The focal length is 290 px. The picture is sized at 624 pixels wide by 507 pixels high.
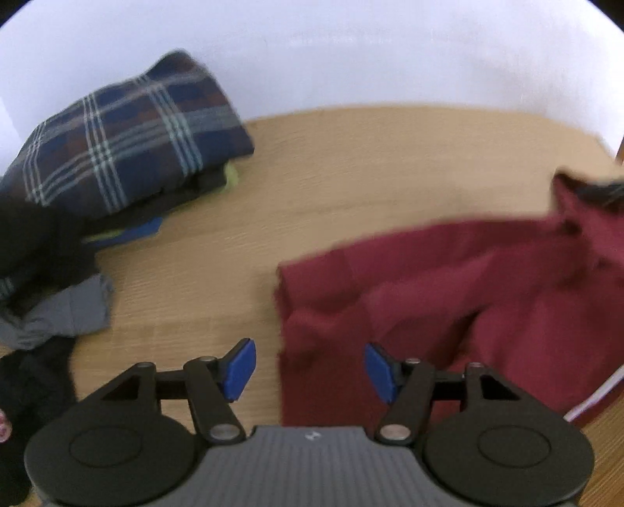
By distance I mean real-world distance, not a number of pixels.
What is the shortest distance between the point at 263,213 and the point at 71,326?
287 mm

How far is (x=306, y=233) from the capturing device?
1.100 feet

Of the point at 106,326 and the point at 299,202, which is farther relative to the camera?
the point at 299,202

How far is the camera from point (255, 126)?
525mm

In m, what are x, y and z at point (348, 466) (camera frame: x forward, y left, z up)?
(0.048, -0.007, -0.038)

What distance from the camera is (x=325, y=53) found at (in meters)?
0.455

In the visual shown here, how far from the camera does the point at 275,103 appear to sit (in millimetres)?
528

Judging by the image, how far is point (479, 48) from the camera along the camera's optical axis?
0.431 metres

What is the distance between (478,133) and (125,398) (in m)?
0.614

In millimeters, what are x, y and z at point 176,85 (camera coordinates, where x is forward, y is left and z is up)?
(325, 201, 273)

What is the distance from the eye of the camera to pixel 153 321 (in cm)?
28.5

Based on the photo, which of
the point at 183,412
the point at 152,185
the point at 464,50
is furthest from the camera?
the point at 464,50

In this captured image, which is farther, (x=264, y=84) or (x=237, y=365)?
(x=264, y=84)

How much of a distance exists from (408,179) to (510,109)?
527 millimetres

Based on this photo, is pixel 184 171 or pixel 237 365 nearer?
pixel 237 365

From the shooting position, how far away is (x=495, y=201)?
336mm

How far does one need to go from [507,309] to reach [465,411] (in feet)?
0.689

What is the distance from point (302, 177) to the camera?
401 mm

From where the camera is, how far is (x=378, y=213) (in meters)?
0.342

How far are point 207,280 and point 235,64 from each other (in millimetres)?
440

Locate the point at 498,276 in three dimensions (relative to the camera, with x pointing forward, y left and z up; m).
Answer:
(0.224, -0.166, -0.003)

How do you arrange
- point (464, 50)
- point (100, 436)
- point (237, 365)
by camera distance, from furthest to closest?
point (464, 50)
point (237, 365)
point (100, 436)

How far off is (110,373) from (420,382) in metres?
0.313
